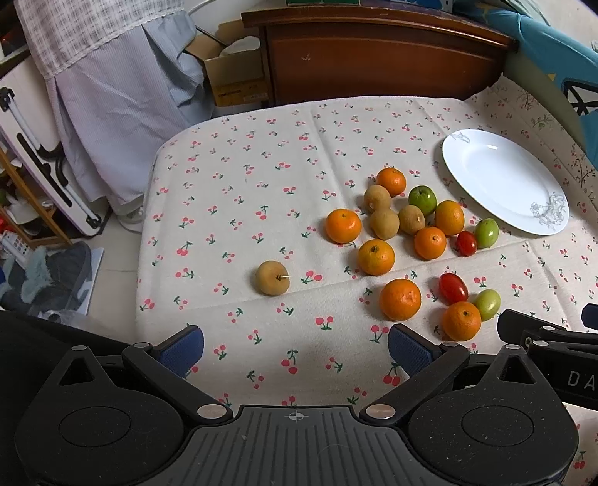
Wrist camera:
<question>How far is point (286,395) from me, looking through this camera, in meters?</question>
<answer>Close to 0.188 meters.</answer>
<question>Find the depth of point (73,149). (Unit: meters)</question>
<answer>Around 0.493 meters.</answer>
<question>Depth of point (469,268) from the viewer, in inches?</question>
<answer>About 9.4 inches from the camera.</answer>
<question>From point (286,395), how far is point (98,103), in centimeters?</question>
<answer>About 62.9 centimeters.</answer>
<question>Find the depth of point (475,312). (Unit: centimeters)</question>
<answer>Around 18.7 centimeters.</answer>
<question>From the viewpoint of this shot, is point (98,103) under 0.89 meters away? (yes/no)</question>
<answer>yes</answer>
